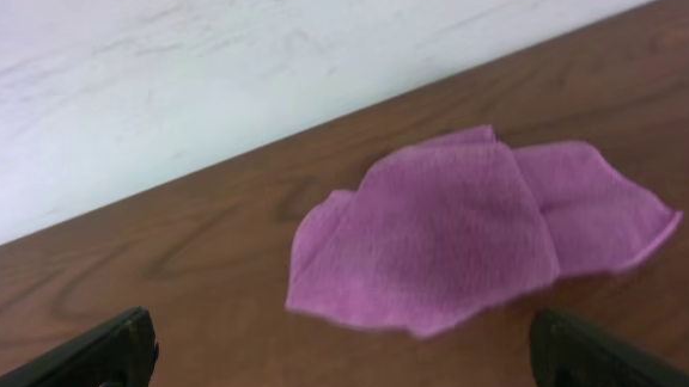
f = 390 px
> Tell me how much more distant pixel [126, 165] is than pixel [269, 40].
How much farther pixel [126, 165] is than pixel [269, 40] from the camera: 7.1 cm.
> Pixel [166, 79] vs pixel [389, 378], which is nearer the lens?
Comparing pixel [166, 79] and pixel [389, 378], the smaller distance from the camera belongs to pixel [389, 378].
> farther from camera: pixel [276, 262] than pixel [575, 226]? Yes or no?
yes
> Depth reading at pixel [347, 31]?
Pixel [347, 31] appears at a camera distance of 33.2 cm.
> Estimate how far pixel [276, 262] lies from pixel [166, 79] in the physical scene.
A straight line from pixel [166, 79] to pixel [276, 262] would be 18.5 cm long.
